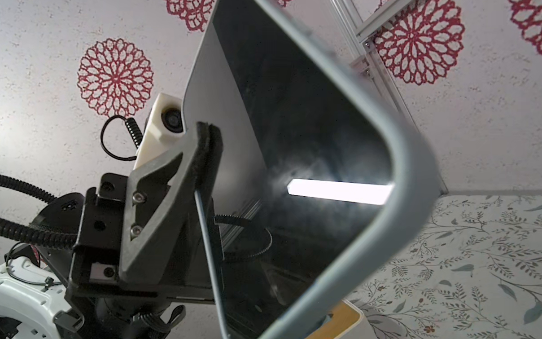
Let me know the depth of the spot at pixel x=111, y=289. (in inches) I'd estimate 5.8 in.
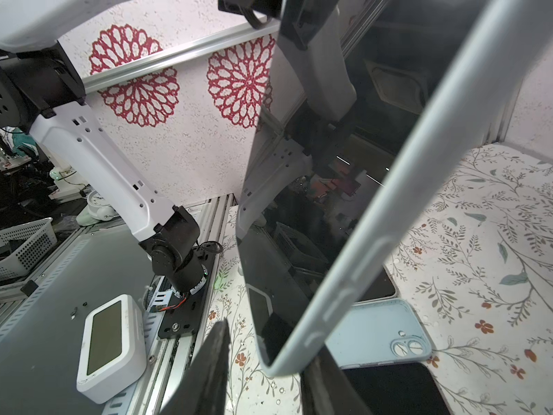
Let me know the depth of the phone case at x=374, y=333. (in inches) I'd estimate 12.6 in.
